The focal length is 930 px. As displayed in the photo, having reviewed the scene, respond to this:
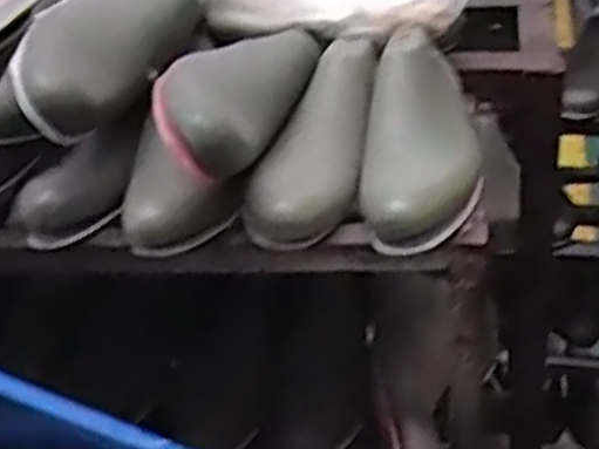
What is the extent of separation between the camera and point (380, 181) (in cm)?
70.5

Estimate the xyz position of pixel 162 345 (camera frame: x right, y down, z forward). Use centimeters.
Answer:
(-13.7, 12.0, 93.5)

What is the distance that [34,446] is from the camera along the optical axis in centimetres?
79.2

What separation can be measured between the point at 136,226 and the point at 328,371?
302 mm

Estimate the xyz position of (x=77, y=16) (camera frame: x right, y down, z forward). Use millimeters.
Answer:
(-166, -155, 698)

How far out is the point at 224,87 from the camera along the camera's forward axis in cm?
69.2

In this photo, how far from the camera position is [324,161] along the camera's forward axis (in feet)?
2.325

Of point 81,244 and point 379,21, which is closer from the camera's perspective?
point 81,244

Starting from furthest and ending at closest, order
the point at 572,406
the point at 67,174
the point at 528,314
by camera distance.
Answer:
the point at 572,406 > the point at 528,314 > the point at 67,174

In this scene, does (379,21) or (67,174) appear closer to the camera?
(67,174)

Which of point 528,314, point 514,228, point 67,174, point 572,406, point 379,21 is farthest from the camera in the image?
point 572,406

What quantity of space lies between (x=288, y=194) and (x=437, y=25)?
0.284m

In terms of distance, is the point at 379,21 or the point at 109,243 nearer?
the point at 109,243

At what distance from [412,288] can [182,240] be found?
294 mm

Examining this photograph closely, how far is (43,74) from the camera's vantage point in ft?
2.226

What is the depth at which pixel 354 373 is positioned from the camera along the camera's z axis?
931 mm

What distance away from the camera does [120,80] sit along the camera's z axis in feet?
2.347

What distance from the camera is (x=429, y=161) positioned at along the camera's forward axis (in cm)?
70.8

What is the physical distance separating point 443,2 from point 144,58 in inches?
11.50

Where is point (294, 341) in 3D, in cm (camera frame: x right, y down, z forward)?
(-0.5, 11.6, 92.4)

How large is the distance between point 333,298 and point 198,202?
27.8 cm

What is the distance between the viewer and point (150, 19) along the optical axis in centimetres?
75.3

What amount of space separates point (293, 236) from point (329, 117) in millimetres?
109
